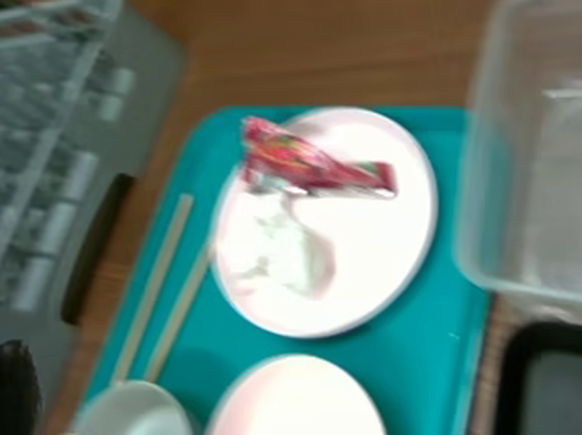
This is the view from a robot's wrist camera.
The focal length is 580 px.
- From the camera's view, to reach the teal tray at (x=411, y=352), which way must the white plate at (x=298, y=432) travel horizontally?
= right
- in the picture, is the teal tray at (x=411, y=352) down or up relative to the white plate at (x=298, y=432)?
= up
